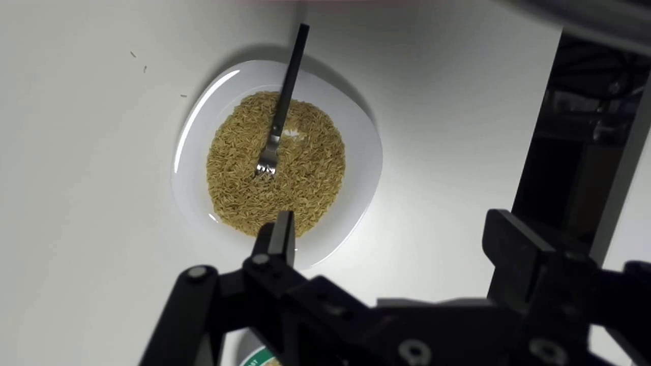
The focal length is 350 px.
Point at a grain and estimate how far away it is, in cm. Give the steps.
Position in the image: (249, 196)
Edge pixels: (252, 235), (297, 101)
Size in pixels = √((297 − 252)² + (235 − 101)²) = 141 px
Physical size ≈ 16.6 cm
Distance = focal length × physical size / size in pixels = 350 × 16.6 / 141 = 41.2 cm
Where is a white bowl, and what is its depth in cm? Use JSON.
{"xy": [252, 77], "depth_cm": 35.9}
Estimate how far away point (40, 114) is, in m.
0.40
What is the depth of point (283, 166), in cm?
39.4
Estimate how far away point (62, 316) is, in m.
0.45
